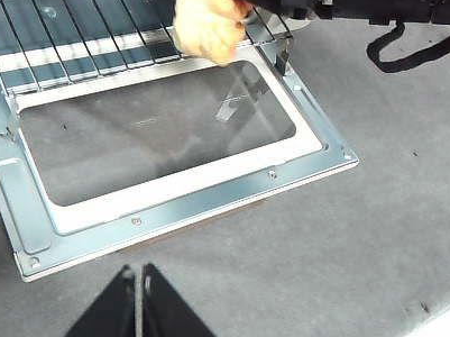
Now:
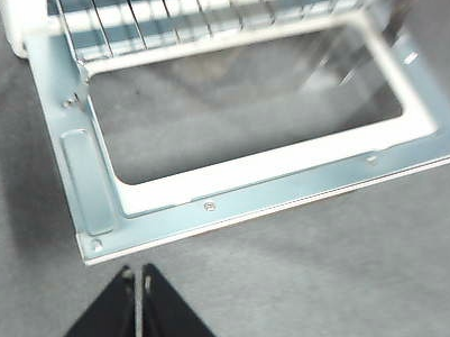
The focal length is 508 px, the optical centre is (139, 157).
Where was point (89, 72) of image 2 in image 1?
[19, 106]
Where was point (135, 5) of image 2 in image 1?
[58, 46]
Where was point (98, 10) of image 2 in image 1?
[24, 51]
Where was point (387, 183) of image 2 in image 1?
[289, 192]
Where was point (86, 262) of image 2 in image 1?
[26, 278]
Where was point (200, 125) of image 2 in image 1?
[123, 153]
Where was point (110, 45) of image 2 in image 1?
[38, 81]
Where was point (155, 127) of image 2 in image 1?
[82, 156]
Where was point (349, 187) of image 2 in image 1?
[258, 195]
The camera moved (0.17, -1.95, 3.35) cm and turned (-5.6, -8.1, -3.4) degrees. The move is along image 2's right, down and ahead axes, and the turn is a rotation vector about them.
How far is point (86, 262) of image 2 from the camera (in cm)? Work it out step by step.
In image 1: (26, 278)
Lens distortion: small
Without the rotation = (26, 278) rotated by (5.6, 8.1, 3.4) degrees = (96, 220)
Parallax in y = 220 − 262 = -42 px
Pixels from centre = 220 − 157 = 63 px
Depth = (focal length × move down − pixels from centre × move ahead) ÷ parallax = (508 × (-1.95) − 63 × 3.35) ÷ (-42) = (-990.6 − 211.05) ÷ (-42) = -1201.65 ÷ (-42) = 28.6 cm
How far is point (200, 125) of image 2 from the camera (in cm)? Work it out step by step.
In image 1: (123, 153)
Lens distortion: small
Without the rotation = (123, 153) rotated by (5.6, 8.1, 3.4) degrees = (197, 104)
Parallax in y = 104 − 125 = -21 px
Pixels from centre = 104 − 157 = -53 px
Depth = (focal length × move down − pixels from centre × move ahead) ÷ parallax = (508 × (-1.95) − (-53) × 3.35) ÷ (-21) = (-990.6 − (-177.55)) ÷ (-21) = -813.05 ÷ (-21) = 38.7 cm
